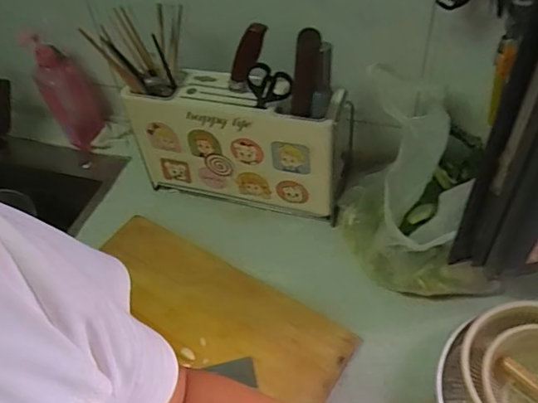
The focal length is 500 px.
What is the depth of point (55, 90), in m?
0.957
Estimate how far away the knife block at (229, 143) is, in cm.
85.3
